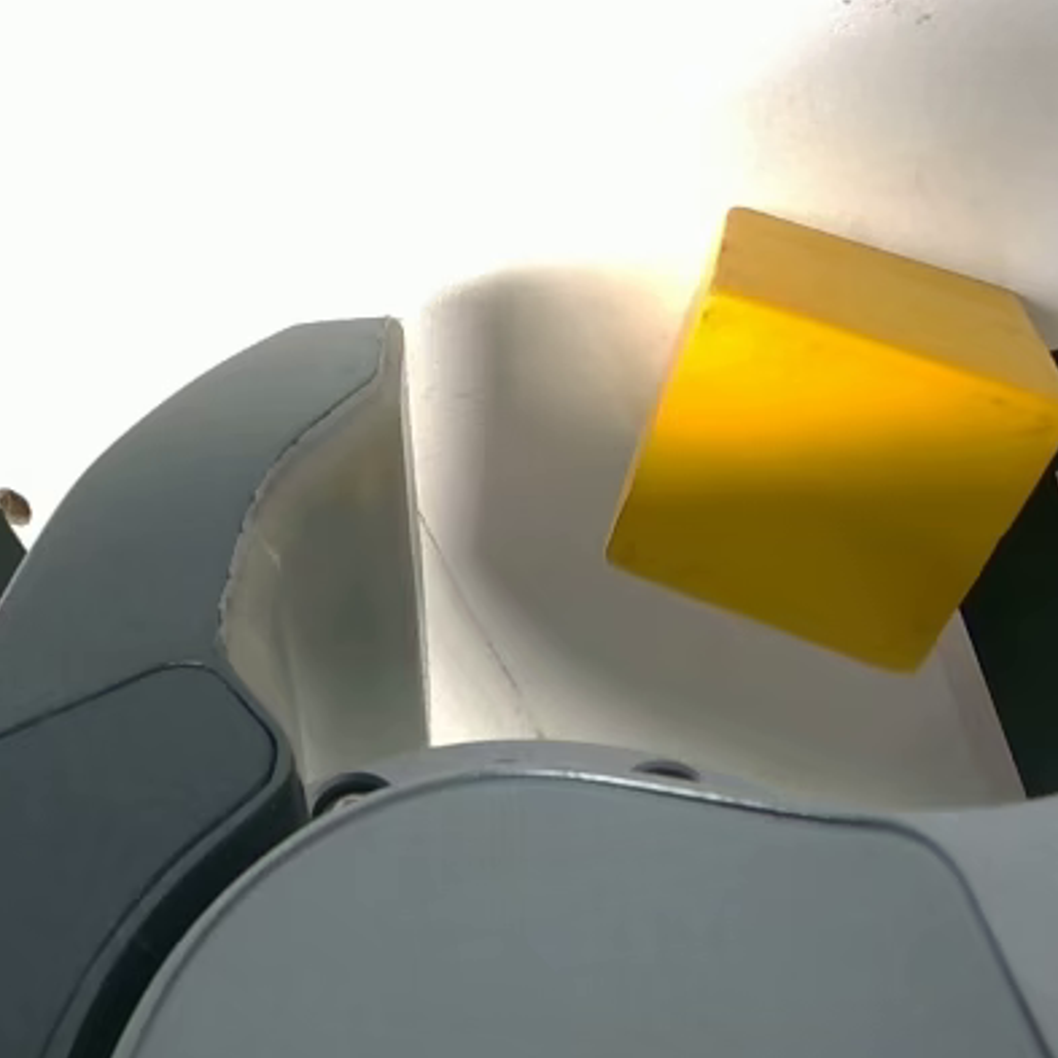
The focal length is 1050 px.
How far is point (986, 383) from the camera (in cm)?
11.2
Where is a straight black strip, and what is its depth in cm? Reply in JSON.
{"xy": [1029, 612], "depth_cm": 16.1}
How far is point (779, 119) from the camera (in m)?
0.144
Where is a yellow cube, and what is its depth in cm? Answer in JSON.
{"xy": [862, 418], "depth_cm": 11.8}
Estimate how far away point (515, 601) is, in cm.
19.2
